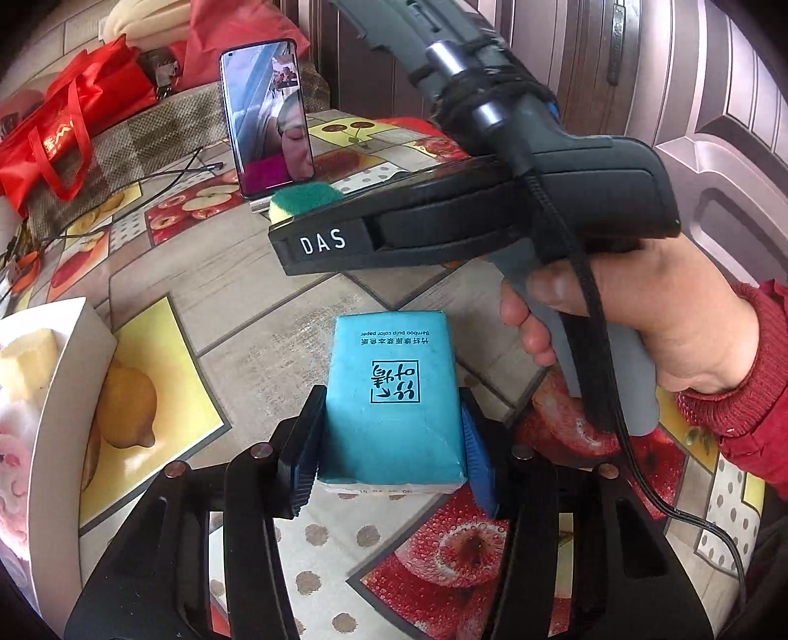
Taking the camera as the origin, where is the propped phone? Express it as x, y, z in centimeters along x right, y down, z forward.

(-11.6, -22.0, 18.9)

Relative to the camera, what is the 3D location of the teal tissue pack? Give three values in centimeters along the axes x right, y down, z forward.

(0.1, 3.7, 9.6)

